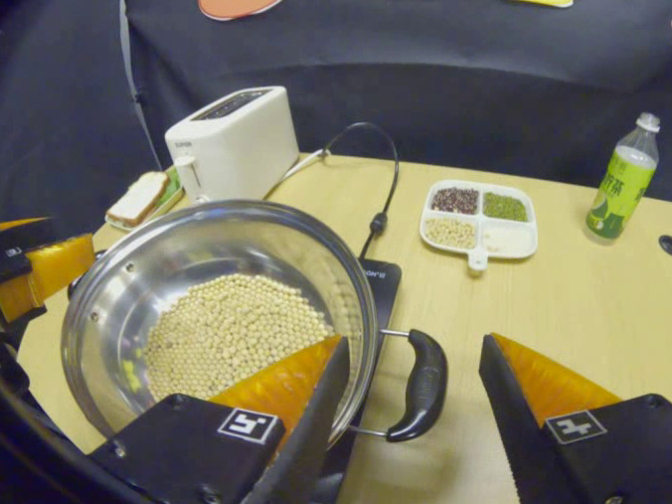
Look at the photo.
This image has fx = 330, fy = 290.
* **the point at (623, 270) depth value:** 29.5 centimeters
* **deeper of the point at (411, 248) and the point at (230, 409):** The point at (411, 248)
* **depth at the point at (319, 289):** 26.4 centimeters
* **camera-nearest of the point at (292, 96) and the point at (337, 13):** The point at (337, 13)
